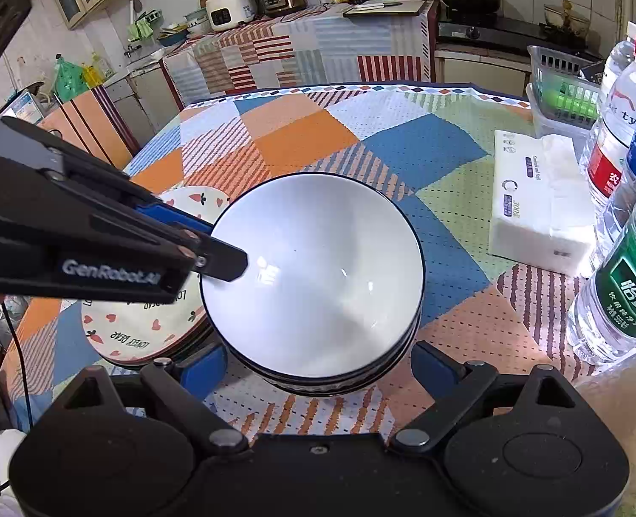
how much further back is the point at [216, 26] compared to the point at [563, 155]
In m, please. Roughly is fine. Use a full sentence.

Behind the point at [563, 155], at a greater camera distance, sits the point at [216, 26], by 1.0 m.

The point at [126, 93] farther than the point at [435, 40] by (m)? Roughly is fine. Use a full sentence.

Seen from the camera, the point at [126, 93] lies further off than the point at [435, 40] by about 0.7 m.

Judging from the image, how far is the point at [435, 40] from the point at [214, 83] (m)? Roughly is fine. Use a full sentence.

Going straight from the point at [435, 40] to the point at [214, 83] covers 1.1 m.

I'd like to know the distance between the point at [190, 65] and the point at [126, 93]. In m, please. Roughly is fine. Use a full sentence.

The direct distance between the point at [190, 65] and the point at [126, 93] works out to 0.7 m.

